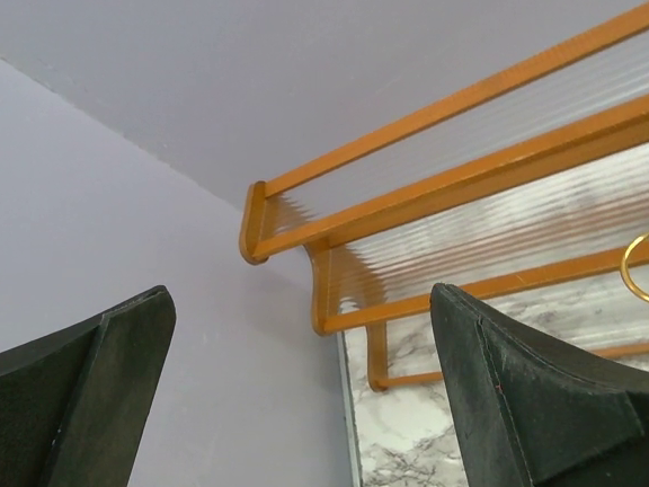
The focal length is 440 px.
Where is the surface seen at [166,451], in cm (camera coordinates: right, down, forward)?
(-15.8, 20.7, 43.8)

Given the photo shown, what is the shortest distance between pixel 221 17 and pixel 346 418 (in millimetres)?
575

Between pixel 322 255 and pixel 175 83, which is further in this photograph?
pixel 322 255

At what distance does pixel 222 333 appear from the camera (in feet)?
1.869

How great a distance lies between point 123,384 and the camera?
11.0cm

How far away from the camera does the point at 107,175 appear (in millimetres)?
533

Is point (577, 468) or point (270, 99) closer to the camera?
point (577, 468)

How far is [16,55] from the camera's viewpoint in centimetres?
48.0

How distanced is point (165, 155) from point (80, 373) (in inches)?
22.76

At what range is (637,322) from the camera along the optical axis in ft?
1.614

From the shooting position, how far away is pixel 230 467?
49.1 cm

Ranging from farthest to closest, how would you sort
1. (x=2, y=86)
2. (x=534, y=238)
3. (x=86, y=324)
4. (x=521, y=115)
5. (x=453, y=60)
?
1. (x=534, y=238)
2. (x=453, y=60)
3. (x=2, y=86)
4. (x=521, y=115)
5. (x=86, y=324)

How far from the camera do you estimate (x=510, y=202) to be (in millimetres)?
656

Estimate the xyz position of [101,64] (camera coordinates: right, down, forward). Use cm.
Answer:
(-25.9, -20.8, 50.7)

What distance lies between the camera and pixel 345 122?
2.026 ft

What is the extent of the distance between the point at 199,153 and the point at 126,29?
0.188 m

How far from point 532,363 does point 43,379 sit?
0.089m

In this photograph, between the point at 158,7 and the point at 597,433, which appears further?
the point at 158,7

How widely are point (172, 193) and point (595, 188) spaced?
1.888 feet

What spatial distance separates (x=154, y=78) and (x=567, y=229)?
0.564 meters

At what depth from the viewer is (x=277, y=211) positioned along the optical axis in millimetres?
530

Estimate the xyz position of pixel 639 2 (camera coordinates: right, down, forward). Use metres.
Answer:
(0.367, -0.281, 0.508)

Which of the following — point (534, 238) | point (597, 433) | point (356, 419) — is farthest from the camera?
point (356, 419)
